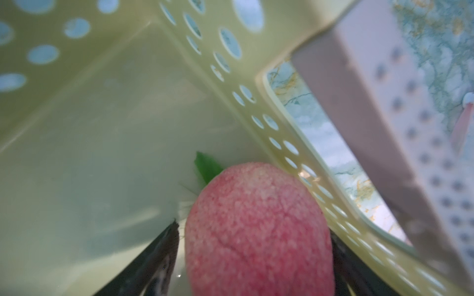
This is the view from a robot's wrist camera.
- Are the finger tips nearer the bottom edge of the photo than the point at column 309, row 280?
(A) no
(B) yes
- A
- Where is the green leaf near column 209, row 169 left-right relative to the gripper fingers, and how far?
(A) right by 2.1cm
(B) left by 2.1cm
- B
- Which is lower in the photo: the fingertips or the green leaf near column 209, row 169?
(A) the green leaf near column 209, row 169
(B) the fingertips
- B
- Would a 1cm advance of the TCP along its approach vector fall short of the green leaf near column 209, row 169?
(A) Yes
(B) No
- A
